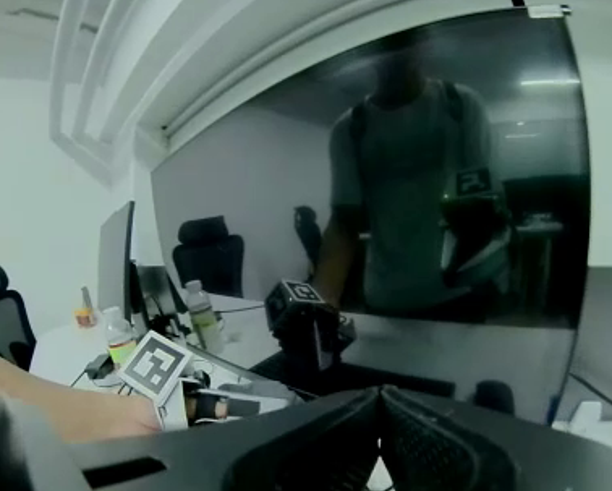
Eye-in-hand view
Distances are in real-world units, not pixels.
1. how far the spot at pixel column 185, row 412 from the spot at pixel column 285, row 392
~11.6 cm
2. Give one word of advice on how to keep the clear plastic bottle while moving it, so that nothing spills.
upright
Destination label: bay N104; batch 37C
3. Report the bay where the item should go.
bay N104
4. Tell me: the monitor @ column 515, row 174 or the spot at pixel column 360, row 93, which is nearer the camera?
the monitor @ column 515, row 174
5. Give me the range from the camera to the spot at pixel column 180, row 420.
~20.4 cm
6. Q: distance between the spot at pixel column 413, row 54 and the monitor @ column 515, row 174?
~12.3 cm
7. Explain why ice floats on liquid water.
Ice is less dense than liquid water because its molecules spread out into an open structure when it freezes.
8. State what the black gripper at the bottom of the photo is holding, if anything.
nothing
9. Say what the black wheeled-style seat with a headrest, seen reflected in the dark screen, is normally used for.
sitting at a desk
